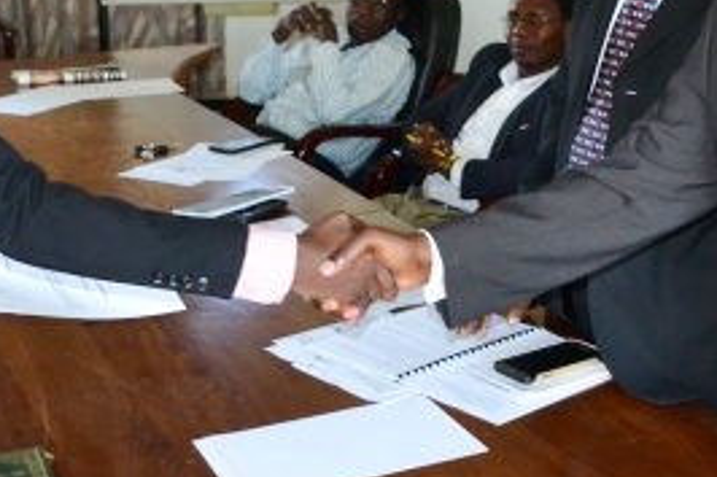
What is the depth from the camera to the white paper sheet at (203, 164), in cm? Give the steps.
Edge pixels: (121, 172), (287, 154)
Real size parallel to the image plane ~ 39.0 cm
Size in pixels = sqrt((287 - 121)**2 + (172 - 154)**2) = 167 px
Focal length ~ 1510 px
Distance = focal length * real size / size in pixels = 1510 * 39.0 / 167 = 352.6 cm
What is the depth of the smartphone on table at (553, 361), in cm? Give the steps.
Edge pixels: (504, 378), (597, 351)
Real size parallel to the image plane ~ 12.9 cm
Size in pixels = sqrt((597 - 504)**2 + (378 - 351)**2) = 97 px
Distance = focal length * real size / size in pixels = 1510 * 12.9 / 97 = 200.8 cm
